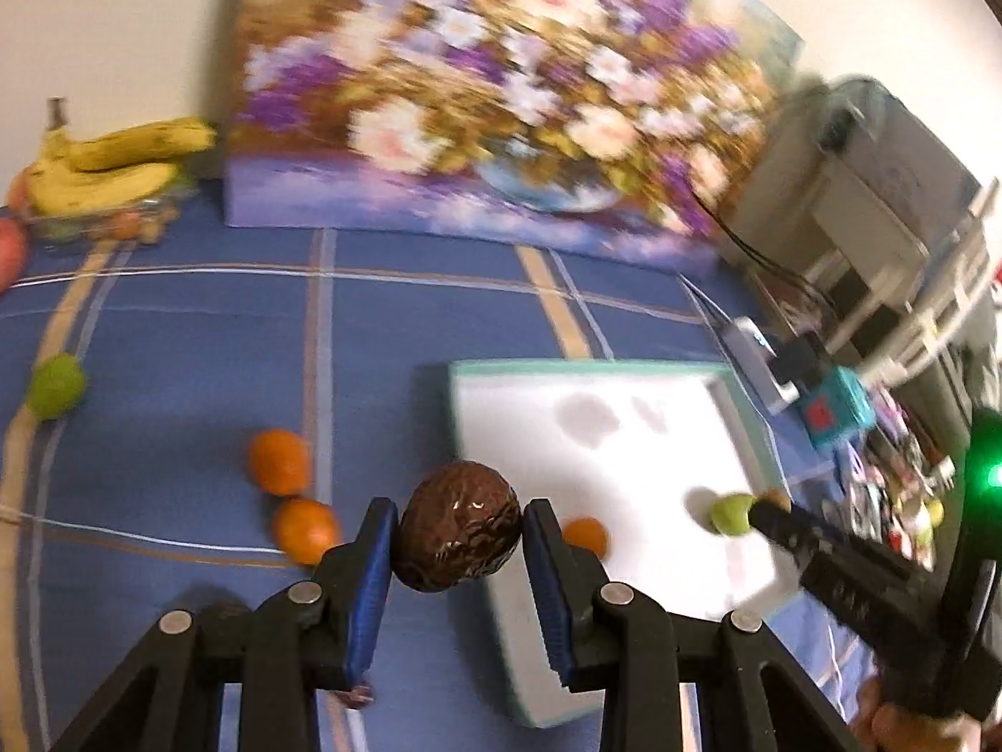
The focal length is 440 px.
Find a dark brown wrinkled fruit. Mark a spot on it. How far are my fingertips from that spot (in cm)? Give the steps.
Where the fingertips would meet: pixel (452, 507), depth: about 13.1 cm
Dark brown wrinkled fruit: pixel (456, 523), depth: about 10.4 cm
Forward = object depth - fingertip depth = 10.4 - 13.1 = -2.7 cm
Right of the fingertips: about 0.1 cm
Down from the fingertips: about -0.3 cm
Total distance = sqrt(forward^2 + right^2 + down^2) = sqrt((-2.7)^2 + 0.1^2 + (-0.3)^2) = 2.7 cm
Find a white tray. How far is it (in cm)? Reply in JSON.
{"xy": [598, 383], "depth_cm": 34.6}
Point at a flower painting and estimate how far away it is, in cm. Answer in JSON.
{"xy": [489, 104], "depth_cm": 33.2}
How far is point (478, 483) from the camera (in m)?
0.11
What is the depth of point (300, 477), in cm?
23.1
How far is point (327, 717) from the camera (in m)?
0.18
